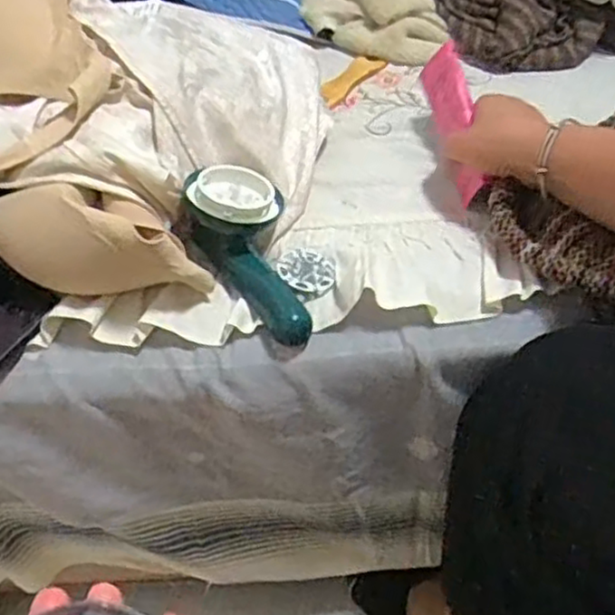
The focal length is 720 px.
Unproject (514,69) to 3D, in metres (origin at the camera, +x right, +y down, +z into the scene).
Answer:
(0.227, -0.261, 0.754)

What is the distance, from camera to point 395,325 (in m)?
0.52

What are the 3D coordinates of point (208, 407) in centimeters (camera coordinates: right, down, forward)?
(-7.1, 7.1, 54.4)

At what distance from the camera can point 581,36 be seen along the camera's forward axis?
76.2 centimetres

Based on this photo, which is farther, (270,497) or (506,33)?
(506,33)

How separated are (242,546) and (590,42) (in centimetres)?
64.2

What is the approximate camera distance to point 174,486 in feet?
2.06

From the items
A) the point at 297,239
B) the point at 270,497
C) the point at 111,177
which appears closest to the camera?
the point at 111,177

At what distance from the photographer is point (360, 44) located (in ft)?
2.62

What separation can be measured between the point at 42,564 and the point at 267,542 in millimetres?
210

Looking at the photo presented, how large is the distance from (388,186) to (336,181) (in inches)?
1.81

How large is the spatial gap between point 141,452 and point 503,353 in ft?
0.95

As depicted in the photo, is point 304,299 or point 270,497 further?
point 270,497

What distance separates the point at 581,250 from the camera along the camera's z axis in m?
0.50

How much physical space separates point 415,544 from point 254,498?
173mm

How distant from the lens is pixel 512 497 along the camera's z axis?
606mm

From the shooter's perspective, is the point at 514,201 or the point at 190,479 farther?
the point at 190,479

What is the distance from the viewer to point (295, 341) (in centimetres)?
51.5

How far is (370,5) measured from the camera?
0.80 metres

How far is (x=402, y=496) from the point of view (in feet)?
2.11

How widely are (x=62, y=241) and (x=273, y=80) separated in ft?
0.80

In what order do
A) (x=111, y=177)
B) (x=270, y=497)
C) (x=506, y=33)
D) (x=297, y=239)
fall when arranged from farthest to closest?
(x=506, y=33)
(x=270, y=497)
(x=297, y=239)
(x=111, y=177)

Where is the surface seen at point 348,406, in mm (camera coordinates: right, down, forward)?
(31, 73, 549)
